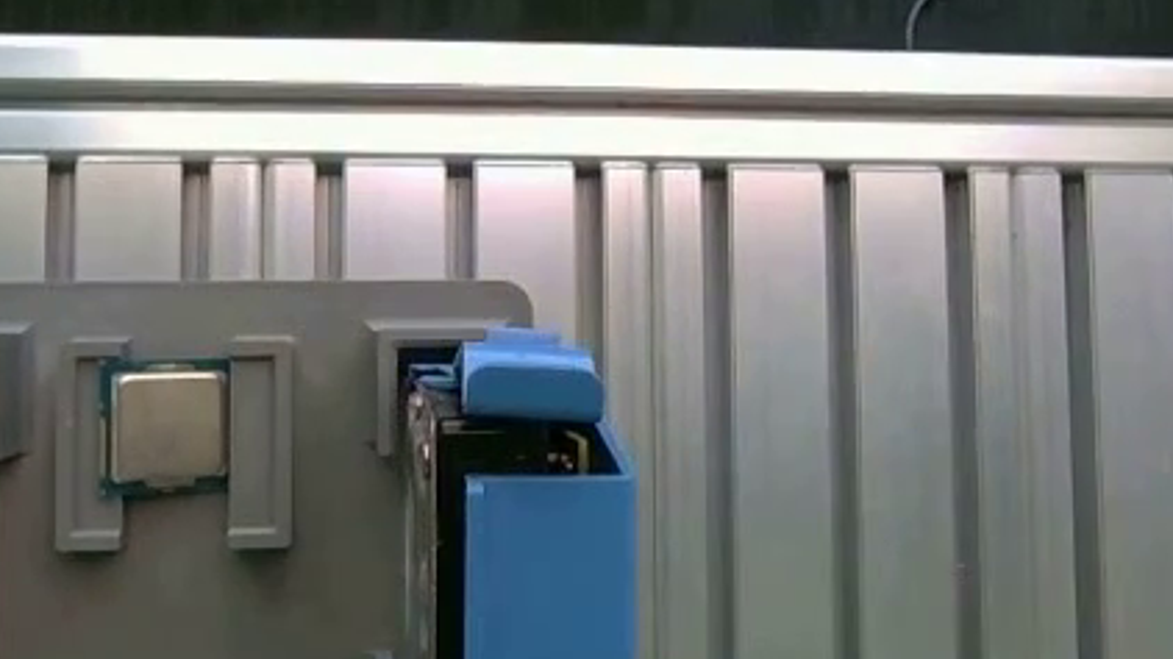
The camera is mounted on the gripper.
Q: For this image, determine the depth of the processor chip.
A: 30.4cm.
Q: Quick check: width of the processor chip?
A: 3.2cm.
